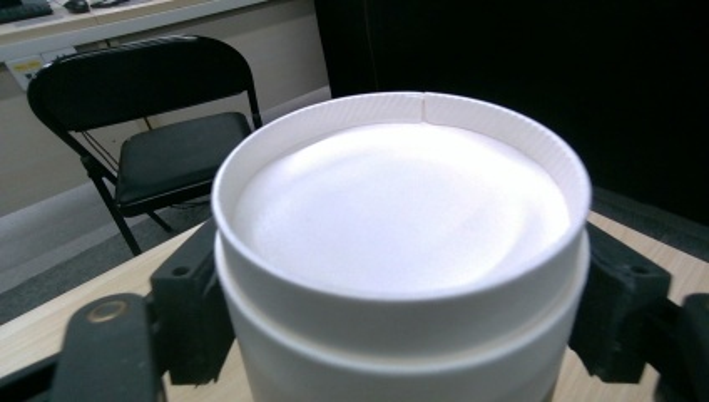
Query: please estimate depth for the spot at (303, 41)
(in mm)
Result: 1583 millimeters.
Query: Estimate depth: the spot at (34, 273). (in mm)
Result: 1221 millimeters.
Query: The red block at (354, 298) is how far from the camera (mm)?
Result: No red block in view, so I can't say.
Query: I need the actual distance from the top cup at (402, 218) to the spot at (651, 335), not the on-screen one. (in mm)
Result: 50 millimeters.
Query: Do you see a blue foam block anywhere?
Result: No.
